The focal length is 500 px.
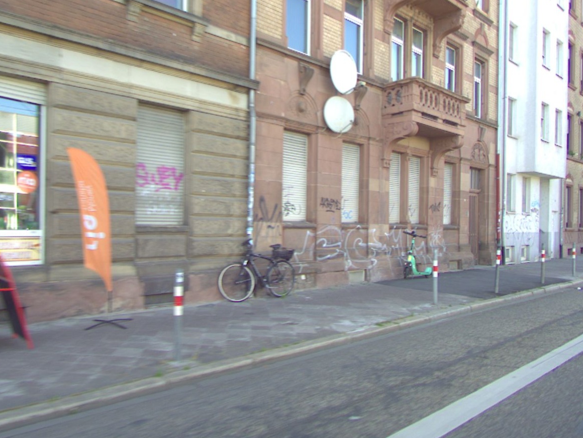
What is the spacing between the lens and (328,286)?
37.4 ft

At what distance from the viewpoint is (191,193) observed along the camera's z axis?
8631mm

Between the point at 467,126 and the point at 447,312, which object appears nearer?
the point at 447,312

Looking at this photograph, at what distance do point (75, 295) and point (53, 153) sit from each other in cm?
200

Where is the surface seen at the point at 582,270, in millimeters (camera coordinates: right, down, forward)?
(9266, 1602, 17960)

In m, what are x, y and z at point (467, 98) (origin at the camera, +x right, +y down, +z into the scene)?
(5.57, -3.72, 17.28)

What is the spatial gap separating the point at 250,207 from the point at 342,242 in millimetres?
3387

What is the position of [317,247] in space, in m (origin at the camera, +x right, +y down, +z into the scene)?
(0.55, 0.61, 11.37)

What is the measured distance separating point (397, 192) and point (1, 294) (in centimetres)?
1095

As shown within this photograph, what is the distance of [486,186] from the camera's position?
1892 cm

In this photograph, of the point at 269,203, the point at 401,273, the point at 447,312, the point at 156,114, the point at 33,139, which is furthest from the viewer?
the point at 401,273

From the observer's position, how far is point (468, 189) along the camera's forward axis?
1730cm

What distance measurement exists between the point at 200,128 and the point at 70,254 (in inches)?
126

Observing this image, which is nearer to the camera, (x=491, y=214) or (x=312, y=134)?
(x=312, y=134)

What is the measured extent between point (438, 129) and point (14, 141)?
1134 cm

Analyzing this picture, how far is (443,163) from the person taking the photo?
16.4 meters

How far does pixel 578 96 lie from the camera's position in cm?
2658

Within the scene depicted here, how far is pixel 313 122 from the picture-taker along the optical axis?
37.0ft

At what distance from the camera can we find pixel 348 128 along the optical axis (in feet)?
38.0

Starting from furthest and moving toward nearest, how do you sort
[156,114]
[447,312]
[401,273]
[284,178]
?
[401,273], [284,178], [447,312], [156,114]

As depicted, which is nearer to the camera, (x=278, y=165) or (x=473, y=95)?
(x=278, y=165)

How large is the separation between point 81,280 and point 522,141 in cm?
1851

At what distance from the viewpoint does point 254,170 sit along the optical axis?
9821mm
